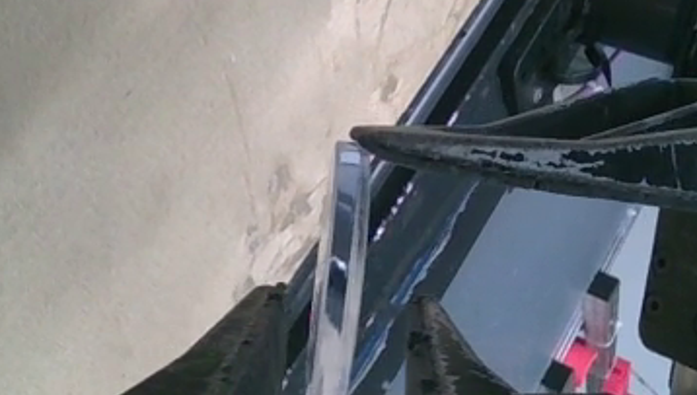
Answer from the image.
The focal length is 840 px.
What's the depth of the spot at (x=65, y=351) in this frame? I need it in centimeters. About 24.7 centimeters
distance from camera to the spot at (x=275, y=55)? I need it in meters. About 0.276 meters
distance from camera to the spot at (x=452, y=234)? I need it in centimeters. About 46.2 centimeters
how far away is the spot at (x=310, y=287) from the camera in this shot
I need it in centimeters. About 36.2 centimeters
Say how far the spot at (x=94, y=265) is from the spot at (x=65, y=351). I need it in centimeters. About 2.7 centimeters
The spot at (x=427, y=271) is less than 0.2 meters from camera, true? No
